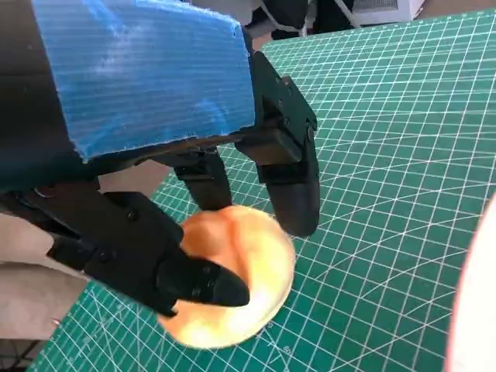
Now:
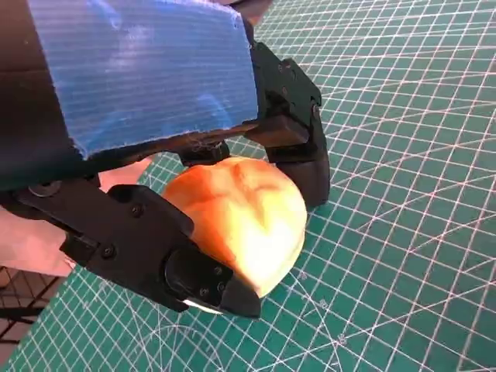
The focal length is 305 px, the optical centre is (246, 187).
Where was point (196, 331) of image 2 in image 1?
out of view
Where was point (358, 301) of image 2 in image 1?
[317, 346]
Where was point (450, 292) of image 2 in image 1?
[394, 334]
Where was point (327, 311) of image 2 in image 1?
[290, 357]
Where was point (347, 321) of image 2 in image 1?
[308, 366]
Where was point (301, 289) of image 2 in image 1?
[268, 337]
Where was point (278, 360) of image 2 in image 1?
out of view
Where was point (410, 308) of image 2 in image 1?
[361, 351]
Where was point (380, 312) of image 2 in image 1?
[336, 356]
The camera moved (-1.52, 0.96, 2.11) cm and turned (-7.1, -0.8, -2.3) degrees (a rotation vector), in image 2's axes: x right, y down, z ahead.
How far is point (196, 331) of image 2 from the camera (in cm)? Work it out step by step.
Same point in image 1: out of view, so can't triangulate
Estimated depth ≈ 15.6 cm
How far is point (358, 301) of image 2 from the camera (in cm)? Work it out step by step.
Same point in image 1: (317, 346)
Lens distortion: small
With the camera's turn undone = (317, 346) rotated by (7.1, 0.8, 2.3) degrees = (312, 304)
Parallax in x = 312 - 358 = -46 px
Pixels from centre = 312 - 246 = 66 px
Depth = (focal length * move right - pixels from centre * move ahead) / parallax = (305 * (-1.52) - 66 * 2.11) / (-46) = (-463.6 - 139.26) / (-46) = -602.86 / (-46) = 13.1 cm
